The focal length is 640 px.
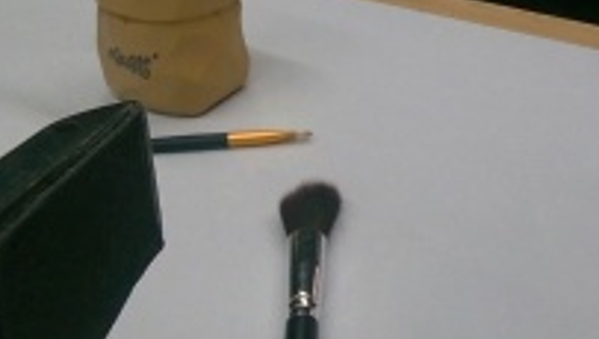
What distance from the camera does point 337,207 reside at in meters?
0.284

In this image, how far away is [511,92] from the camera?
377 mm

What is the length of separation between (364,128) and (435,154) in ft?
0.152

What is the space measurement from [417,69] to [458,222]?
0.507ft

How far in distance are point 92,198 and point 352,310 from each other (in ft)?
0.602

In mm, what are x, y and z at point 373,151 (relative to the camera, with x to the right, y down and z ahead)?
(39, -9, 334)

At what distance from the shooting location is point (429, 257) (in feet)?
0.875

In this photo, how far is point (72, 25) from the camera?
0.501m

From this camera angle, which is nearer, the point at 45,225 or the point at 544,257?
the point at 45,225

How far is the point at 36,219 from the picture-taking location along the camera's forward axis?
0.067 meters

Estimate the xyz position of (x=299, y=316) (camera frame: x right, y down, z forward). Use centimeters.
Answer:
(0.1, 5.1, 23.3)

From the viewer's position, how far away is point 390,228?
0.932 ft

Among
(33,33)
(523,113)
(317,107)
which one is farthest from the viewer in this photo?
(33,33)

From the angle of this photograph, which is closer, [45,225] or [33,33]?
[45,225]

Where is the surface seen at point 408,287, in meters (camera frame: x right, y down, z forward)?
(0.044, 0.046, 0.255)

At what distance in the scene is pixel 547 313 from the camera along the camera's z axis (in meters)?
0.235

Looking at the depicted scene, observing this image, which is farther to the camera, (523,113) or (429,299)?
(523,113)

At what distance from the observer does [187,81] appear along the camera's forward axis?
0.362 m

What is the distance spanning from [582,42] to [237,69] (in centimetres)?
26.9

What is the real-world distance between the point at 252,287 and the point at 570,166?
168 millimetres

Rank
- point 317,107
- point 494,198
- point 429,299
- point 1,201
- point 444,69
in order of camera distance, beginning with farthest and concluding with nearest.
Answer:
point 444,69, point 317,107, point 494,198, point 429,299, point 1,201

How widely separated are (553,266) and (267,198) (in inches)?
5.22

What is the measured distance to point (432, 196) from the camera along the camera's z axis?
301 mm
